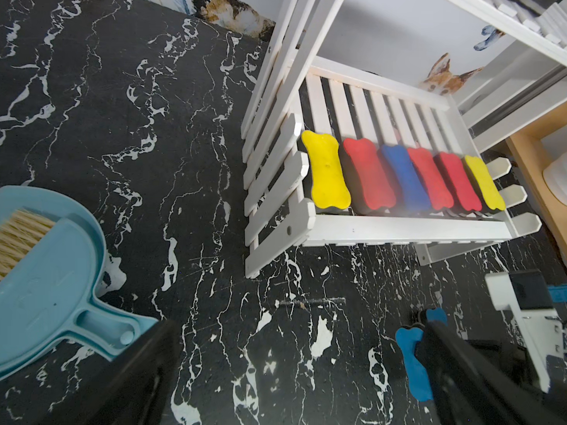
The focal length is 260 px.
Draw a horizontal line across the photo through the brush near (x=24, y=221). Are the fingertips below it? Yes.
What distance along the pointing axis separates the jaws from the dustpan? Depth-wise, along the approach, the dustpan lies in front of the fingers by 0.085 metres.
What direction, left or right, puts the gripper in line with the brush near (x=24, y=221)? With the gripper as reference, the brush near (x=24, y=221) sits to the left.
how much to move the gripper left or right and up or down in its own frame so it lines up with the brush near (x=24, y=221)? Aligning the claw with the brush near (x=24, y=221) in the gripper's frame takes 0.253 metres to the left and 0.044 metres down.
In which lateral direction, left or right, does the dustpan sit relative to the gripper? To bring the tool in line with the dustpan, nudge it left.
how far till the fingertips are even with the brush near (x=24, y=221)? The forward distance from the fingertips along the approach axis to the brush near (x=24, y=221) is 0.136 metres.
